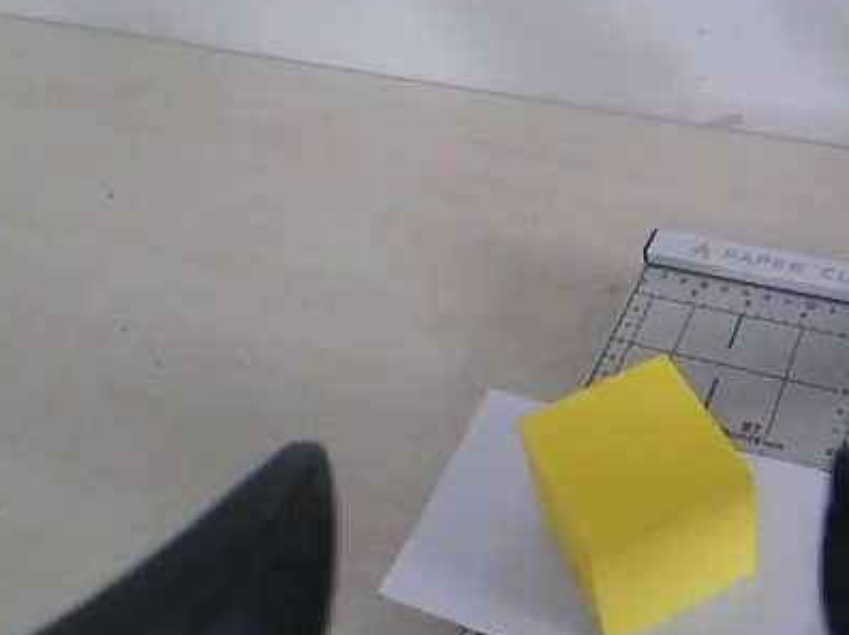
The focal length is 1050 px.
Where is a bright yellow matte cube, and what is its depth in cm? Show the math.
Position in the image: (642, 482)
Endpoints: (595, 385), (698, 599)
Apparent size = √((698 − 595)² + (599 − 385)²) = 237 px
Physical size ≈ 8.2 cm
Depth = focal length × physical size ÷ apparent size = 1050 × 8.2 ÷ 237 = 36.3 cm
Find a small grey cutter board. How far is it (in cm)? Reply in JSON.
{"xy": [813, 355], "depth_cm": 45.5}
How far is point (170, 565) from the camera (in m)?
0.089
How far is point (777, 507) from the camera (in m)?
0.401
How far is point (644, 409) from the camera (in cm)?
36.9
